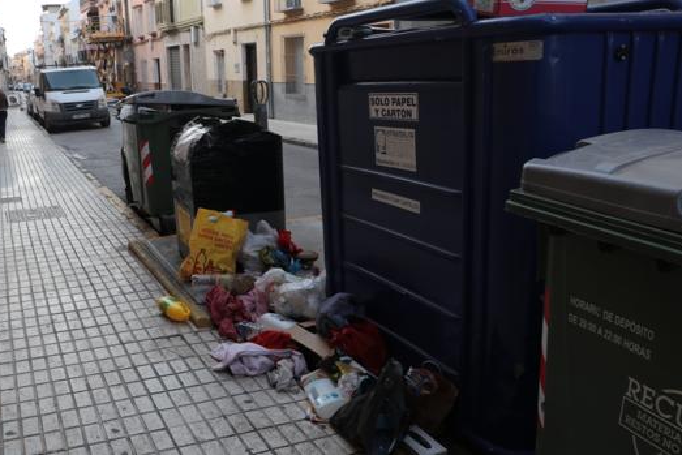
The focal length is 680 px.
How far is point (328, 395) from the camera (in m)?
3.62
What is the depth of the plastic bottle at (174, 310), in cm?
505.5
